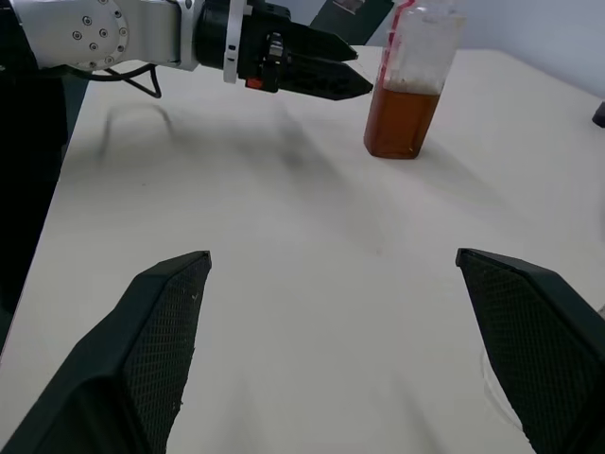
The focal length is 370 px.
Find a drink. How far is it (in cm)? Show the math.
Pixel: (400, 117)
Opposite edges: (392, 158), (407, 92)
Apparent size = sqrt((407 - 392)^2 + (158 - 92)^2) = 68 px
Actual size: about 6.6 cm
Depth = focal length * actual size / apparent size = 370 * 6.6 / 68 = 35.9 cm
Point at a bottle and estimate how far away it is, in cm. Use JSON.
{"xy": [419, 54], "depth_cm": 31.6}
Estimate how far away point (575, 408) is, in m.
0.061
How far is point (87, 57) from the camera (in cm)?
28.1
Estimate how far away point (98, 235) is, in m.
0.258
